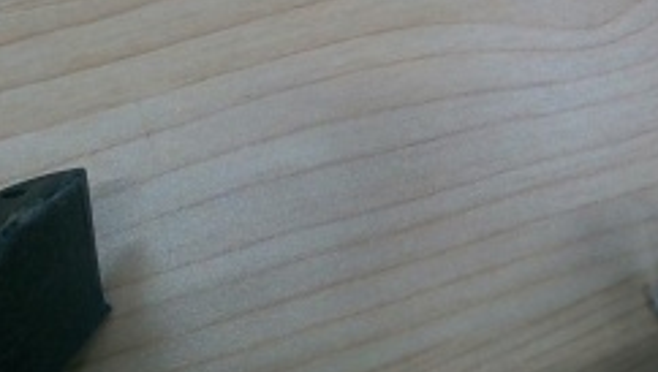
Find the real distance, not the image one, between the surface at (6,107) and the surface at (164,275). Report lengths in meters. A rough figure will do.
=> 0.05
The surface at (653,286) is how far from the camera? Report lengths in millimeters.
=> 103
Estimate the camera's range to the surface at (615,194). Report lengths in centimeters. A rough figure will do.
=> 11
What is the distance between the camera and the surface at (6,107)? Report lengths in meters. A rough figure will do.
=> 0.12
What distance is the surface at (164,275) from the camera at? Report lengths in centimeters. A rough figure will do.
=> 10
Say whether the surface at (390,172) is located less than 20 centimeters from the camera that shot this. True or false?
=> true
